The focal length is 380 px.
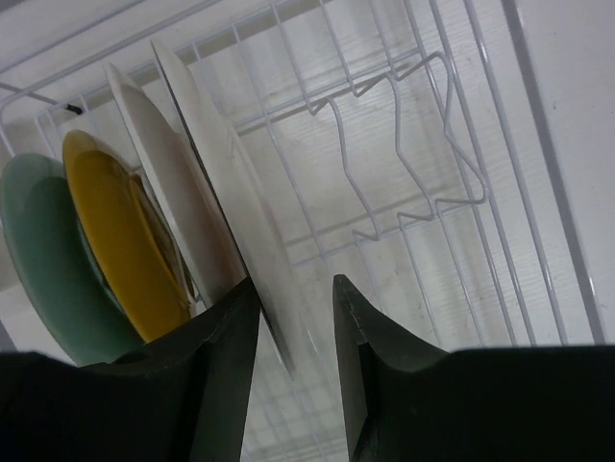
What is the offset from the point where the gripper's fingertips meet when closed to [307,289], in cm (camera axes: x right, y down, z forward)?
(0.3, 2.6, 16.0)

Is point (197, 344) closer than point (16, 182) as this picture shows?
Yes

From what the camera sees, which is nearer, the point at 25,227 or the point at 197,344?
the point at 197,344

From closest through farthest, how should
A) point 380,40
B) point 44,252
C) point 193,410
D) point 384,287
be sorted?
point 193,410
point 44,252
point 380,40
point 384,287

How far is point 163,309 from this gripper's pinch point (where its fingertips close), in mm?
53

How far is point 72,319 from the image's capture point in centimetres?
15.4

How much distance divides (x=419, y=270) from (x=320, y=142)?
126mm

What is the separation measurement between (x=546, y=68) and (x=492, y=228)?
11.8cm

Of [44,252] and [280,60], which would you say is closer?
[44,252]

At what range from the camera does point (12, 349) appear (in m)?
0.340

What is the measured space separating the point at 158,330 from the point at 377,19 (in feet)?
0.798

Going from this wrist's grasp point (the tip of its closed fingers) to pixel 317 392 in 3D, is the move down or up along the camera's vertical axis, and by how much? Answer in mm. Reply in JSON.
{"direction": "down", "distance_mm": 118}

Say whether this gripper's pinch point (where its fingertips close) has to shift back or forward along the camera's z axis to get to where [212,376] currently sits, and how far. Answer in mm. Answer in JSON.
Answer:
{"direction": "back", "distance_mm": 73}

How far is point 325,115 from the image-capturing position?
281 mm

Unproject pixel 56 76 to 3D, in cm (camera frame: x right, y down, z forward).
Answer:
(-19.2, -11.9, 28.5)

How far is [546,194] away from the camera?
0.281m

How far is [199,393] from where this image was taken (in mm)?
67

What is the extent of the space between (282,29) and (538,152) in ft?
0.675

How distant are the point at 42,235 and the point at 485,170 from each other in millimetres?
276

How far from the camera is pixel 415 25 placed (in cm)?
26.1

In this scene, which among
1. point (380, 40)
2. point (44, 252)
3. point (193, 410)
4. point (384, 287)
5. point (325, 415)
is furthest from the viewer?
point (325, 415)

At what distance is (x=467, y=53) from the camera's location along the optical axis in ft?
0.872

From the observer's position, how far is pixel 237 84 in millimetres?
280

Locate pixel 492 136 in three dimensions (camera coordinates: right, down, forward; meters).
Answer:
(0.134, -0.071, 0.275)

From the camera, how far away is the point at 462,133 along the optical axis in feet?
0.907

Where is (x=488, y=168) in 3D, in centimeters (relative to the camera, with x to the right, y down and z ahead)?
(13.3, -4.8, 28.0)

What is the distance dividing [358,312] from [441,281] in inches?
8.64
